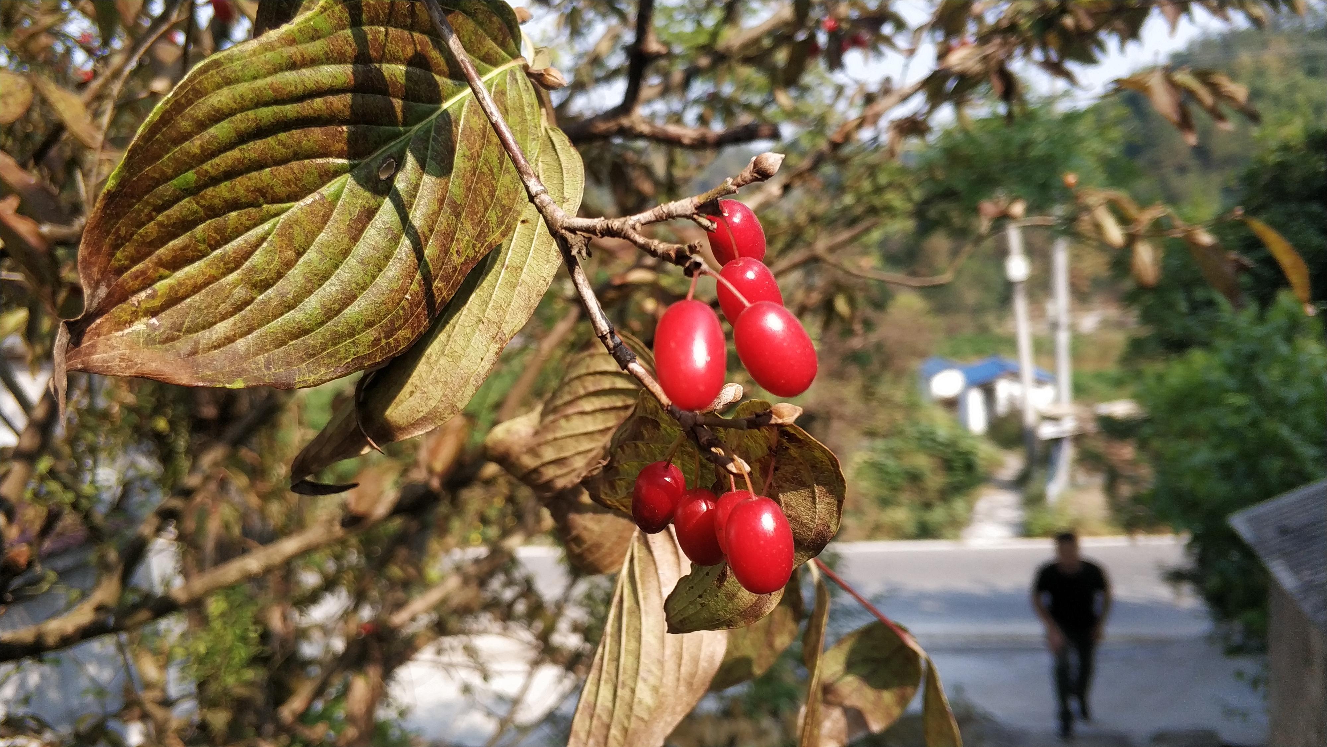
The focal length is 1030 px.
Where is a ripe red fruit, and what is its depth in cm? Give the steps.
Position in the image: (690, 354)
Opposite edges: (688, 299), (694, 408)
Size in pixels = sqrt((694 - 688)^2 + (408 - 299)^2) = 109 px
Actual size: about 1.4 cm
Distance = focal length * actual size / size in pixels = 1030 * 1.4 / 109 = 13.2 cm
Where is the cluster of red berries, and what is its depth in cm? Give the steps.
Position in the image: (747, 319)
Opposite edges: (705, 407), (753, 213)
Size in pixels = sqrt((753 - 705)^2 + (407 - 213)^2) = 200 px
Actual size: about 2.7 cm
Distance = focal length * actual size / size in pixels = 1030 * 2.7 / 200 = 13.9 cm
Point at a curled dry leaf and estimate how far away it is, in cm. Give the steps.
Position in the image: (458, 332)
Opposite edges: (299, 479), (583, 170)
Size in pixels = sqrt((583 - 299)^2 + (479 - 170)^2) = 420 px
Actual size: about 6.5 cm
Distance = focal length * actual size / size in pixels = 1030 * 6.5 / 420 = 15.9 cm
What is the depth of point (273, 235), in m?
0.150
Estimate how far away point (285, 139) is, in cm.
15.2
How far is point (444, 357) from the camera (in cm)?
15.8
